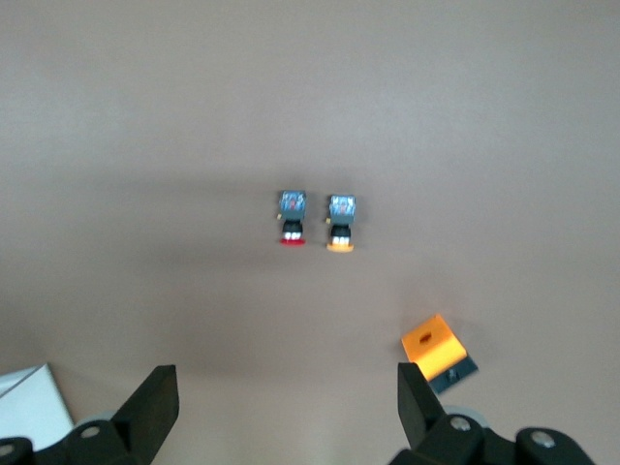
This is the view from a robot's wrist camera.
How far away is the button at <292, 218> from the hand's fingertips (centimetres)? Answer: 37
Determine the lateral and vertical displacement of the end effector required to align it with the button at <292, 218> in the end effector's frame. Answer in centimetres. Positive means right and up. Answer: -1, 4
